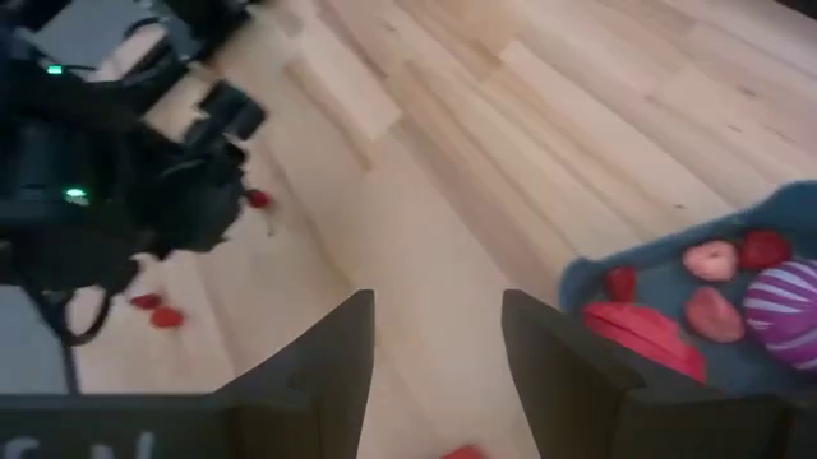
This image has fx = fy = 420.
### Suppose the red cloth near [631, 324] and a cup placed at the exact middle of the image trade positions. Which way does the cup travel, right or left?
Right.

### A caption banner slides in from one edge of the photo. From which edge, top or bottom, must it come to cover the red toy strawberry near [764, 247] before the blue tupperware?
Top.

